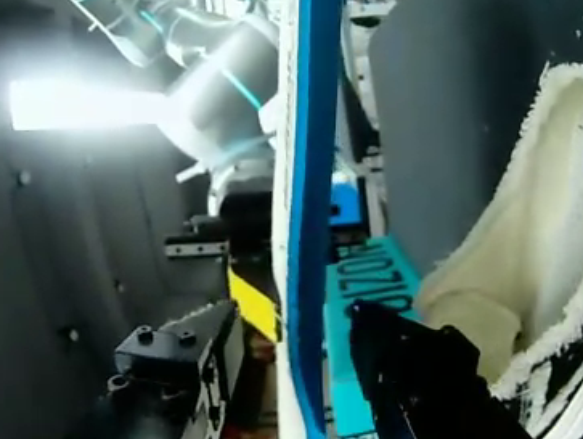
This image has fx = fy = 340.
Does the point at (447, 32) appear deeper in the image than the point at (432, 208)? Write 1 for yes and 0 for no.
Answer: 0
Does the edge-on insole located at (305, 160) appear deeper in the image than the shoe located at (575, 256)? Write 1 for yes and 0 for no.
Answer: 0
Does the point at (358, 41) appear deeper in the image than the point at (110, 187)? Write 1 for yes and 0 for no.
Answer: 0
